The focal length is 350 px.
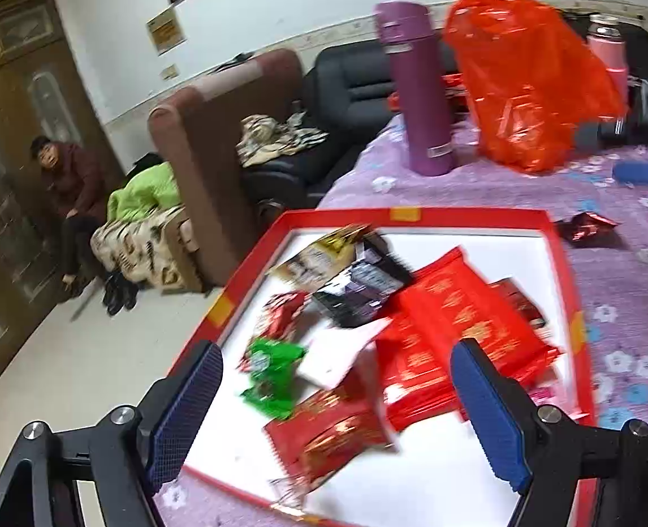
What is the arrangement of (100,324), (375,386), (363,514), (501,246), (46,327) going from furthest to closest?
(46,327), (100,324), (501,246), (375,386), (363,514)

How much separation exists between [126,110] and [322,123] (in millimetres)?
1985

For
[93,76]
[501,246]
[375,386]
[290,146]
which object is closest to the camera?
[375,386]

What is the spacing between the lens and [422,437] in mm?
171

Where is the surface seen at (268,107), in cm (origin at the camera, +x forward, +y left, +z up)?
(148.1, 26.2, 71.5)

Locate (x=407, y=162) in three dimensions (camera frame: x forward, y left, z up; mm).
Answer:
(438, -110, 133)

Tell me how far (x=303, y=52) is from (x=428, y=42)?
1.686 meters

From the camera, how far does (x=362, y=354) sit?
0.203m

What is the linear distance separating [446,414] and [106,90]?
3.342 metres

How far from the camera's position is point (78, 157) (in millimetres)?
1735

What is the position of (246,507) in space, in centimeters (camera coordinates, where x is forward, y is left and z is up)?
(16.0, 4.5, -13.9)

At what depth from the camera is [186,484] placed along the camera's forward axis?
0.178 meters

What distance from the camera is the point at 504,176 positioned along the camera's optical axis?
363 millimetres

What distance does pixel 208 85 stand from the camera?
3.875ft

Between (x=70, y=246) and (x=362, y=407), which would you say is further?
(x=70, y=246)

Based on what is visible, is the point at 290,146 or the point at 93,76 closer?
the point at 290,146

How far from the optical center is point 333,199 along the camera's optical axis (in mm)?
409

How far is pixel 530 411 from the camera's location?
0.229 feet

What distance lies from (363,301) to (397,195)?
184 millimetres

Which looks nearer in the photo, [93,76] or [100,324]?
[100,324]

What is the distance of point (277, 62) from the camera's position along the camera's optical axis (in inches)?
60.69

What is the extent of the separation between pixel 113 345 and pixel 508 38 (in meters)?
1.959

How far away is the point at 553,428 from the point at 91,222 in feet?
7.809
